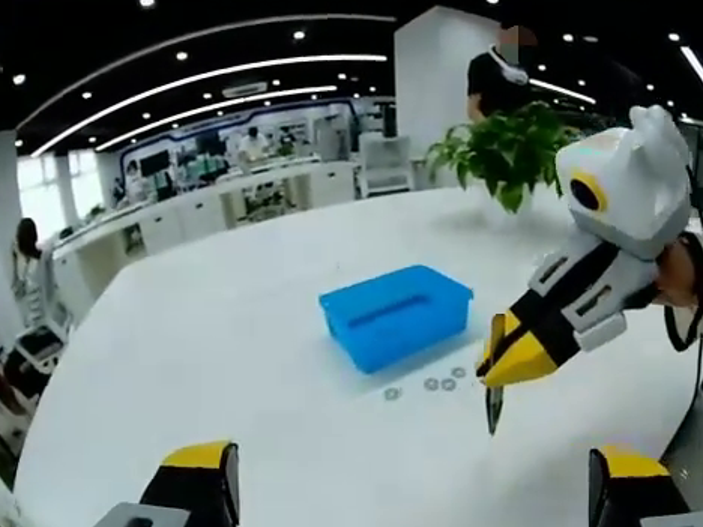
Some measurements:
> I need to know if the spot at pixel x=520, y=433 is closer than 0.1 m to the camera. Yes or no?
No
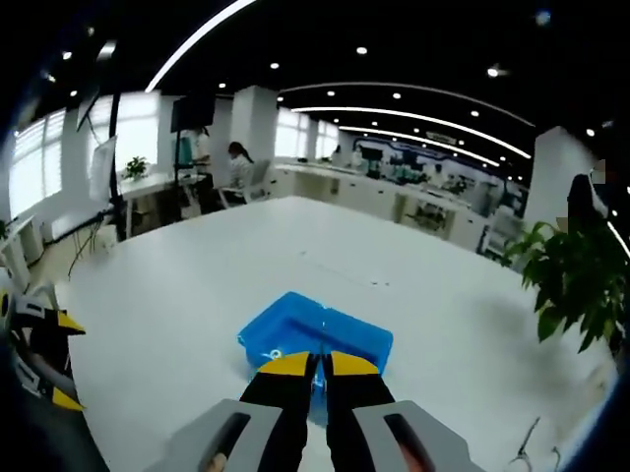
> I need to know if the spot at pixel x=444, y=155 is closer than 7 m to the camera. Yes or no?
Yes
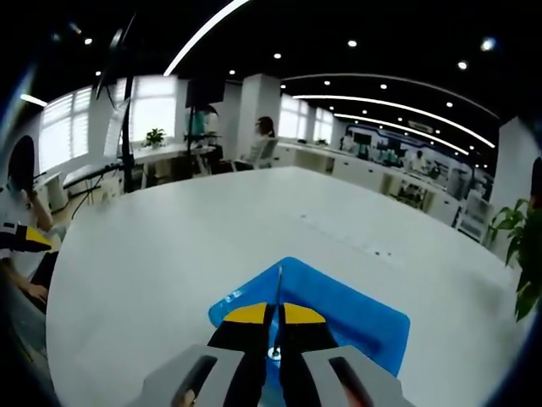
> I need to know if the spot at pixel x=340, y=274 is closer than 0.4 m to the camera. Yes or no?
Yes
